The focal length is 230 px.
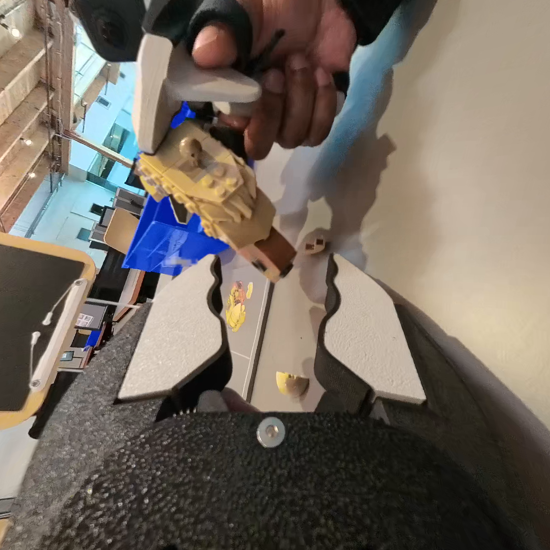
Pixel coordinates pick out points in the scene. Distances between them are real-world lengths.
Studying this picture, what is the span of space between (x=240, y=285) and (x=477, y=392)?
21.8 centimetres

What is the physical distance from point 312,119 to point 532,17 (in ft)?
0.391

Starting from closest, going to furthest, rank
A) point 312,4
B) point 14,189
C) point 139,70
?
1. point 139,70
2. point 312,4
3. point 14,189

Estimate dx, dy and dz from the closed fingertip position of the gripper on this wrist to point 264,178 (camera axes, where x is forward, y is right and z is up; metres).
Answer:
(0.173, -0.014, 0.122)

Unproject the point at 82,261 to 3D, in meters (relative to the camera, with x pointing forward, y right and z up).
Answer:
(0.506, -0.421, 0.030)

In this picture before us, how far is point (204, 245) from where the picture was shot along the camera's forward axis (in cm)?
32.6

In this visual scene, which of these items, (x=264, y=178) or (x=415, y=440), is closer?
(x=415, y=440)

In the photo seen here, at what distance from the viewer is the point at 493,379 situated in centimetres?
9.1

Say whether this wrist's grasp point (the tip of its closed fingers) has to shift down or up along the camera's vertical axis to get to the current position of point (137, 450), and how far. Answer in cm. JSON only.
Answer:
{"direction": "down", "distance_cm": 4.6}

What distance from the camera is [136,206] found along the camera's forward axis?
273.2 centimetres

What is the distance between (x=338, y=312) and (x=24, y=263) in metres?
0.646

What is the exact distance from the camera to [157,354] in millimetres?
69

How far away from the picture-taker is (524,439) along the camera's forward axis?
81mm

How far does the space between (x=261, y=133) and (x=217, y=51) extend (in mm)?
56

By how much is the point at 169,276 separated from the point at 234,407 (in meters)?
0.521

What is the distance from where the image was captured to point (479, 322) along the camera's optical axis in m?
0.099

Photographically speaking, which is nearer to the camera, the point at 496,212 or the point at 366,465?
the point at 366,465

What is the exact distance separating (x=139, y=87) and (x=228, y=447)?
14.5 cm

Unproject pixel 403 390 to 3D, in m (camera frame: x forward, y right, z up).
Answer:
(0.061, 0.034, -0.030)

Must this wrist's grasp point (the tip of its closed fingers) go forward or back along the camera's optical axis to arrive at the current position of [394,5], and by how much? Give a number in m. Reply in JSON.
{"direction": "forward", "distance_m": 0.028}

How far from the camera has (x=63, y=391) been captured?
6.562 feet

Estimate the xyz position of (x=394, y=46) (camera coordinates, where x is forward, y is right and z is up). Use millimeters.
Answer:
(195, 101, 193)

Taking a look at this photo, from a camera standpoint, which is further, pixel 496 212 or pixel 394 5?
pixel 394 5

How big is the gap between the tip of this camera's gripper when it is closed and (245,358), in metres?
0.118

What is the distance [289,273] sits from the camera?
0.690 feet

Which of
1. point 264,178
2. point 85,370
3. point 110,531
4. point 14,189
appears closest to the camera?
point 110,531

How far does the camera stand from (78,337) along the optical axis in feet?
12.600
